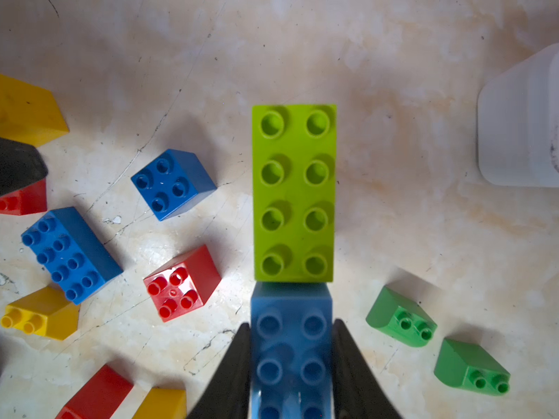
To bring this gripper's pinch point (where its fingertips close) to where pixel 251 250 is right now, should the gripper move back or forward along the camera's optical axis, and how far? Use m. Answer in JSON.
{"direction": "forward", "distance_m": 0.097}

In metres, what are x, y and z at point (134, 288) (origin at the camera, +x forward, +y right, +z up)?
(0.202, -0.122, -0.062)

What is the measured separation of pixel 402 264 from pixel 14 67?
1.096 ft

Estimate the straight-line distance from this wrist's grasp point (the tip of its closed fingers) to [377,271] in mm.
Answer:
121

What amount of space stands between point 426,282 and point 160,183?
0.210m

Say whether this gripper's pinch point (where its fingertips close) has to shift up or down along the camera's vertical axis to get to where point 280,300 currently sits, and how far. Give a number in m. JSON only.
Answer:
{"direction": "up", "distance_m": 0.018}

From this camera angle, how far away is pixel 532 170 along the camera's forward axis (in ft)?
0.438

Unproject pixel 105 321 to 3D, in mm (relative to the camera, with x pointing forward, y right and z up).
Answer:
(207, -150, -90)

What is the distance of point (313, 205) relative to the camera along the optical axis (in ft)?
0.286

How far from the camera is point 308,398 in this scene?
0.285ft

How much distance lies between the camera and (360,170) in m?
0.180

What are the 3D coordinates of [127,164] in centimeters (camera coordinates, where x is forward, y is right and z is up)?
(18.8, -12.0, 3.3)

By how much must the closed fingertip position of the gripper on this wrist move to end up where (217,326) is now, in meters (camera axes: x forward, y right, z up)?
(0.107, -0.055, -0.044)

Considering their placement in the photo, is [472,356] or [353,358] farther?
[472,356]

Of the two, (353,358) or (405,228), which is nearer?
(353,358)

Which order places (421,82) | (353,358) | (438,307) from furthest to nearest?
(438,307) > (421,82) > (353,358)

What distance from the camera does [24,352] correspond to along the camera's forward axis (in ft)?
0.706

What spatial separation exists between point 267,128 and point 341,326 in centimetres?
7.6

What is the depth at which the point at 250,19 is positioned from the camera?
17.0 centimetres

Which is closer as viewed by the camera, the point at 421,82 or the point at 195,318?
the point at 421,82

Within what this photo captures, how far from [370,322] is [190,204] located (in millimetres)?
163

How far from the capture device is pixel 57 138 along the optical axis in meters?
0.188

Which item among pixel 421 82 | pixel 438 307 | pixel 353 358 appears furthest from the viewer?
pixel 438 307

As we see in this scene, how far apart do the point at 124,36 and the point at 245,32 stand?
9.0 centimetres

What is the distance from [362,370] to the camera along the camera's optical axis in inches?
2.78

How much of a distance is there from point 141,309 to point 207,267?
0.077 m

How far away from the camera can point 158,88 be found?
179mm
